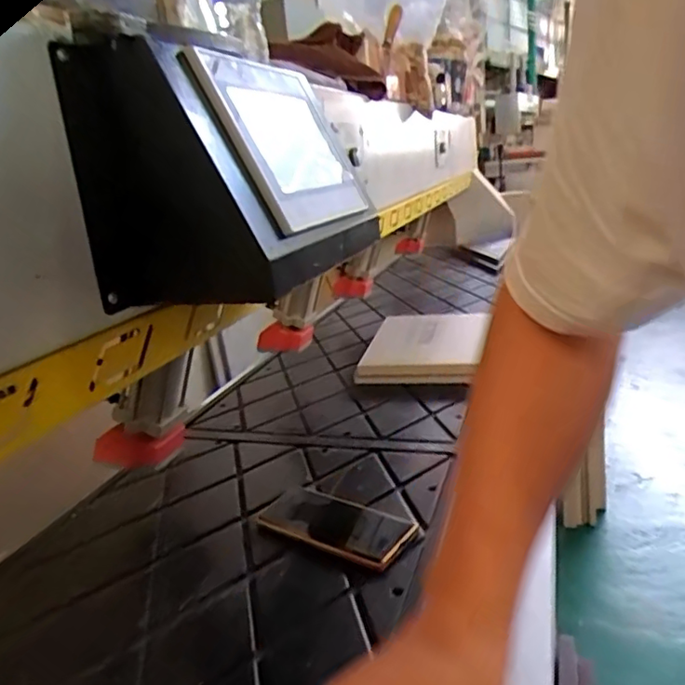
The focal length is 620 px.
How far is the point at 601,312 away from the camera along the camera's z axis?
12.92 inches

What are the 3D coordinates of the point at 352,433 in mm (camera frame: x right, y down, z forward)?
(14, 130, 886)

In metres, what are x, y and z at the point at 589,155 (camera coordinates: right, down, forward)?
(0.119, -0.090, 0.297)

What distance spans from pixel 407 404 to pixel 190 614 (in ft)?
1.612

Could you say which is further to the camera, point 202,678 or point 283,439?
point 283,439

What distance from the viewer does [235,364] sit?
4.158ft

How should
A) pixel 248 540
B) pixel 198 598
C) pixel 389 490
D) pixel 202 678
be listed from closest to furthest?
pixel 202 678
pixel 198 598
pixel 248 540
pixel 389 490

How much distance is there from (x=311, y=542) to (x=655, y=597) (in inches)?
60.94

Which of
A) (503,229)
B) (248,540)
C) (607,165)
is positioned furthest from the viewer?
(503,229)

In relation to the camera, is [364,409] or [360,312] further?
[360,312]

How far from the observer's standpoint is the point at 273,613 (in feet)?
1.778

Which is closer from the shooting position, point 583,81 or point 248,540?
point 583,81

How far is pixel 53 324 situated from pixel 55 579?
0.342 metres

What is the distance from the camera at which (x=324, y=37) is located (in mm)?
1017

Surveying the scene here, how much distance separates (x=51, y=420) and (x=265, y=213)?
0.648 feet

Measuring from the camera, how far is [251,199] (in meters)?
0.433

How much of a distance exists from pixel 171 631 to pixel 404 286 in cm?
146.7

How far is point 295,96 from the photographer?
1.926 ft

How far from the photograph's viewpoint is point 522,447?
1.243 feet

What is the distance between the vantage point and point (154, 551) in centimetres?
64.9

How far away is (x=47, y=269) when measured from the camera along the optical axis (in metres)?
0.386

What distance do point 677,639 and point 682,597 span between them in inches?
6.55

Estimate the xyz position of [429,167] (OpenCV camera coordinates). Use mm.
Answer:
(227, -458, 1614)
